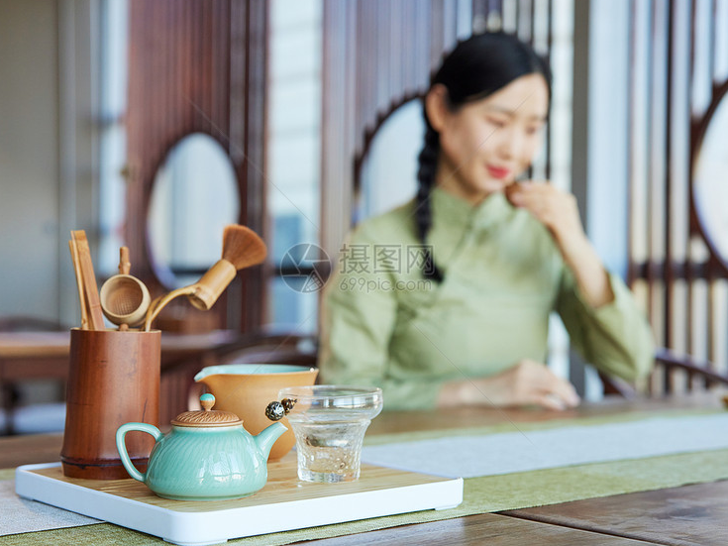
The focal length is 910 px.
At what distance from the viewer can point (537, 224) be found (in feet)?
5.62

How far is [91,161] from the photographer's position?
220 inches

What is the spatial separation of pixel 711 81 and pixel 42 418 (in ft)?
8.16

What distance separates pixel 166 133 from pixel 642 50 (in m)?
2.70

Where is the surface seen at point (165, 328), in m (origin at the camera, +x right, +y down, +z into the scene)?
(-0.79, 0.22, 3.64)

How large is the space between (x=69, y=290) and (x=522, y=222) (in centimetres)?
450

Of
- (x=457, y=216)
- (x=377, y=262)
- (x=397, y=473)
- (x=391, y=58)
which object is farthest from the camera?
(x=391, y=58)

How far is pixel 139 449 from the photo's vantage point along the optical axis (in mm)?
711

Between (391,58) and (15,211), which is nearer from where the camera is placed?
(391,58)

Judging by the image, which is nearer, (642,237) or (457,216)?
(457,216)

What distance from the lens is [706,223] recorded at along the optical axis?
252cm

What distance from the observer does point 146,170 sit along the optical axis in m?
4.80

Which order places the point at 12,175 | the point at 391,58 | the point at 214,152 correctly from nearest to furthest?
the point at 391,58 < the point at 214,152 < the point at 12,175

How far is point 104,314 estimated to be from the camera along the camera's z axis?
728 mm

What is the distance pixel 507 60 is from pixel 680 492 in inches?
35.6

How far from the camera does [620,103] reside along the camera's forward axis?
8.76 ft

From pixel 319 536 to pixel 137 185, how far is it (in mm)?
4441

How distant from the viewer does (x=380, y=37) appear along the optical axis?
2468mm

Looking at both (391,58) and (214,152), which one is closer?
(391,58)

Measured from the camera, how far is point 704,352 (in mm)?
2561

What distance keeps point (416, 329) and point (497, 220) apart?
0.87ft

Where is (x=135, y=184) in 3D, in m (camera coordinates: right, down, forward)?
(-1.22, -0.47, 4.86)

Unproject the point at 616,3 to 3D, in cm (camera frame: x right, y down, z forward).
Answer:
(74, -79, 269)
